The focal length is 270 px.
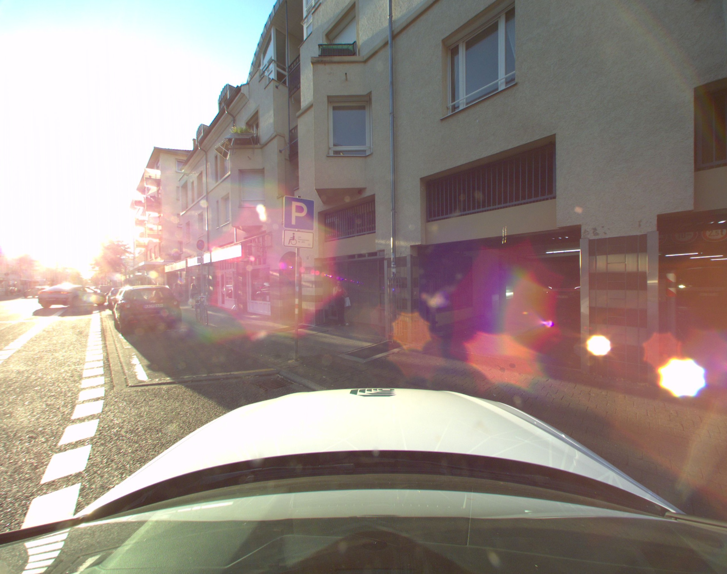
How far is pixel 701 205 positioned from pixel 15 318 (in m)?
23.8

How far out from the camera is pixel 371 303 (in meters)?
9.45

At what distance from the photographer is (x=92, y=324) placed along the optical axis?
11116 millimetres

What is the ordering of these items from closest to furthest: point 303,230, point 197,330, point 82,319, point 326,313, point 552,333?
1. point 303,230
2. point 552,333
3. point 197,330
4. point 326,313
5. point 82,319

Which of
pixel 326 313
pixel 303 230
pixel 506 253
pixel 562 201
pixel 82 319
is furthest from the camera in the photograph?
pixel 82 319

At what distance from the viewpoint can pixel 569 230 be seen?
15.3ft

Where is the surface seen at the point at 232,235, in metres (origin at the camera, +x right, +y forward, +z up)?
(-7.27, 14.55, 2.63)

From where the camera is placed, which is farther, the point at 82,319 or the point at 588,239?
the point at 82,319

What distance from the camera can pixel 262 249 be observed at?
1270 centimetres

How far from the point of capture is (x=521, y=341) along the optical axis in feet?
20.6

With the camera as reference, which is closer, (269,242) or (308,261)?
(308,261)

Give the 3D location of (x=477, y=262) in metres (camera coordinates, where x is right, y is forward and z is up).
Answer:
(3.89, 9.74, 0.81)

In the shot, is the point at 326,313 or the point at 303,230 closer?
the point at 303,230

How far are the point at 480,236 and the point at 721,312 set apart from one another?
995cm

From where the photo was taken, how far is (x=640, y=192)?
148 inches

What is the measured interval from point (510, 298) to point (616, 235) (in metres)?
8.24

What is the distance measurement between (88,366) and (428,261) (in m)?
7.76

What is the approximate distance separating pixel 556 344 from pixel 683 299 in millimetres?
12473

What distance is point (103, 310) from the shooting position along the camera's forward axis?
58.6ft

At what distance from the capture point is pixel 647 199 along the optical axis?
3.69 metres

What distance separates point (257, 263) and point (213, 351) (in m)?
7.36

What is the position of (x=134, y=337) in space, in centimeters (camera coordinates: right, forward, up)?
(-705, 818, -155)

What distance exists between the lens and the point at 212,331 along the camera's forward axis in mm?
8874
